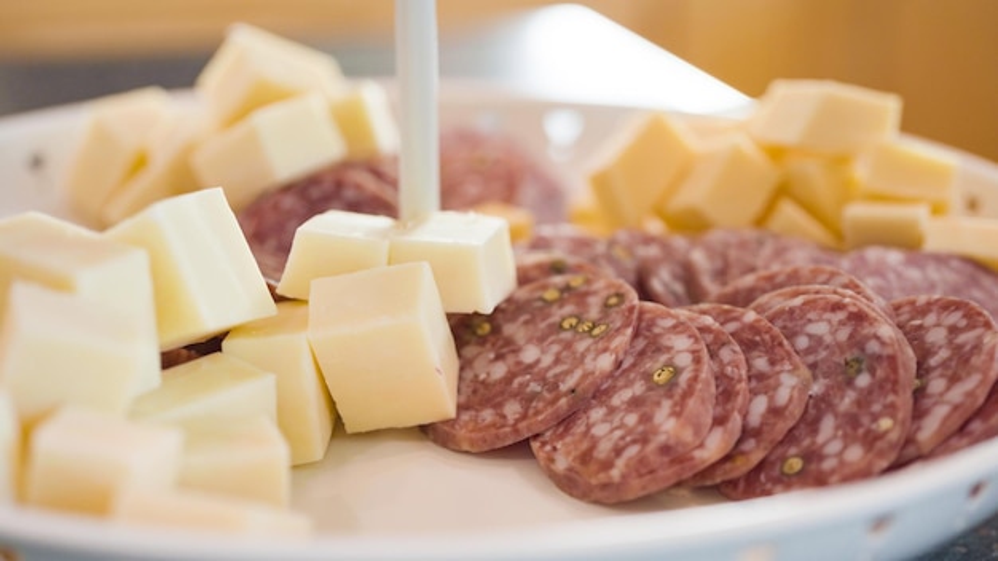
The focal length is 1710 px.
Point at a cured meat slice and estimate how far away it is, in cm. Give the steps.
Pixel: (536, 359)
Edges: (436, 442), (625, 282)
Apparent span = sqrt((625 - 436)^2 + (442 - 282)^2) = 248 px
True span: about 4.0 cm
Depth = focal length * true span / apparent span = 1710 * 4.0 / 248 = 27.6 cm
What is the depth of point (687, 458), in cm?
25.1
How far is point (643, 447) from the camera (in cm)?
25.3
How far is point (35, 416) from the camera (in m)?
0.23
